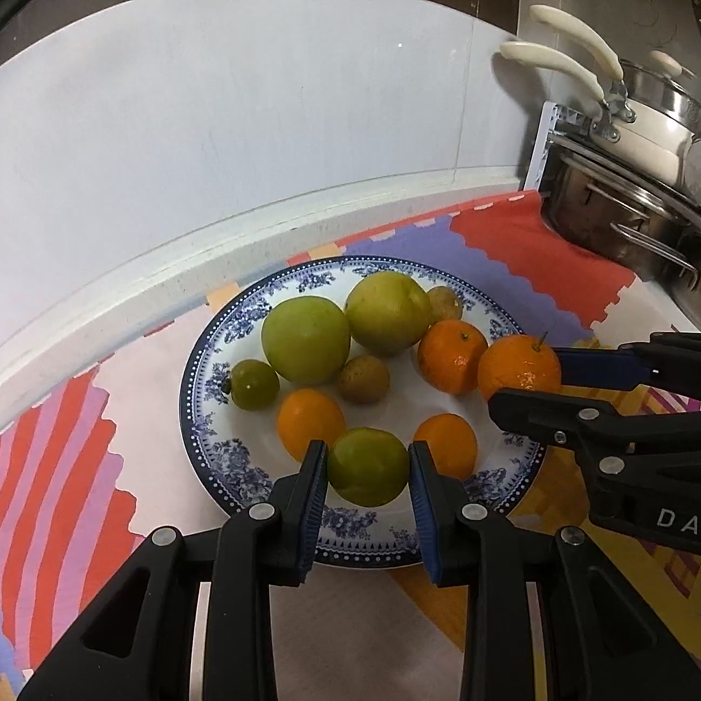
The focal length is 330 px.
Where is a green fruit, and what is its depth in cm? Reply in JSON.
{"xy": [307, 332], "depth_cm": 16.4}
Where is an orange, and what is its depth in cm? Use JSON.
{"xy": [451, 349], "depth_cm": 17.1}
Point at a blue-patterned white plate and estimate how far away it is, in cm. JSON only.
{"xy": [235, 451], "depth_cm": 15.4}
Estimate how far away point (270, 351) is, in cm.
16.6
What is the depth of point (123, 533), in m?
0.125
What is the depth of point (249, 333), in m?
0.208
